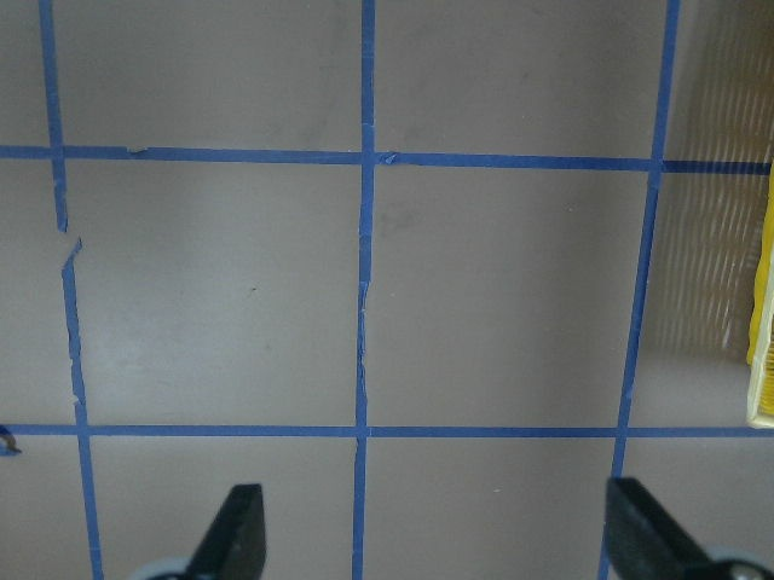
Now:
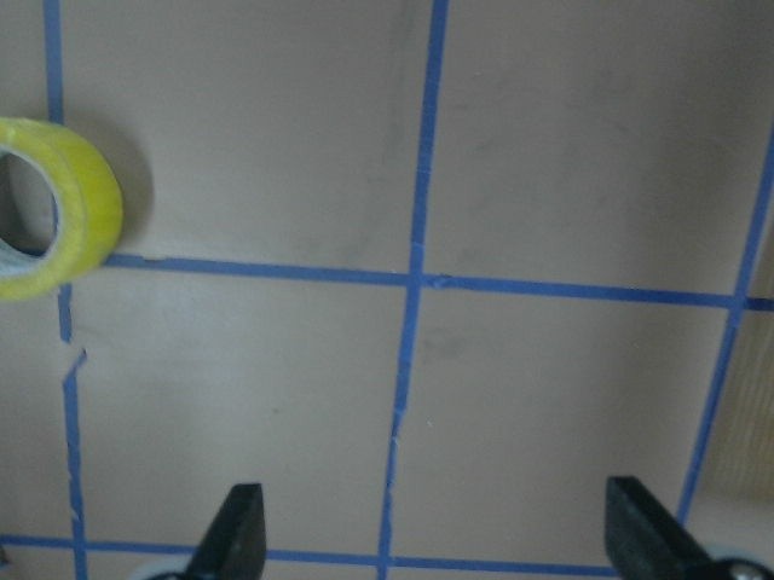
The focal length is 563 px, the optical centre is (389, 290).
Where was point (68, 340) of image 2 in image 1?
[64, 230]
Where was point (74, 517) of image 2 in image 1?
[77, 403]
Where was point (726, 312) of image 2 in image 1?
[646, 175]
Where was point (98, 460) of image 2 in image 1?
[96, 345]
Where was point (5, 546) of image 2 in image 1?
[15, 435]
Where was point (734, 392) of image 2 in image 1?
[663, 249]
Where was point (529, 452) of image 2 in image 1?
[483, 317]
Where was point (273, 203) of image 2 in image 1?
[240, 94]
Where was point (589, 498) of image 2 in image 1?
[542, 359]
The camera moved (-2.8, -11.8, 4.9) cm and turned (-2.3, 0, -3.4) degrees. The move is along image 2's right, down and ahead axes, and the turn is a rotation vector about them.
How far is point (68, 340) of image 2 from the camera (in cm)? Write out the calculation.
Match in image 1: (64, 230)
Lens distortion: small
With the camera's turn undone = (64, 230) rotated by (2.3, 0, 3.4) degrees = (67, 188)
Disparity in y = 188 - 340 = -152 px
Pixels from centre = 188 - 290 = -102 px
Depth = (focal length * move down - pixels from centre * move ahead) / disparity = (563 * (-11.8) - (-102) * 4.9) / (-152) = (-6643.4 - (-499.8)) / (-152) = -6143.6 / (-152) = 40.4 cm
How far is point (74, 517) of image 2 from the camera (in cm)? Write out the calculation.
Match in image 1: (77, 403)
Lens distortion: small
With the camera's turn undone = (77, 403) rotated by (2.3, 0, 3.4) degrees = (74, 361)
Disparity in y = 361 - 517 = -156 px
Pixels from centre = 361 - 290 = 71 px
Depth = (focal length * move down - pixels from centre * move ahead) / disparity = (563 * (-11.8) - 71 * 4.9) / (-156) = (-6643.4 - 347.9) / (-156) = -6991.3 / (-156) = 44.8 cm
